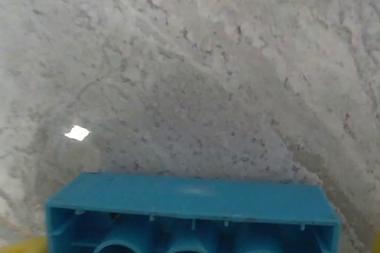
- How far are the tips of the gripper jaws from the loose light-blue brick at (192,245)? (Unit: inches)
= 0.6
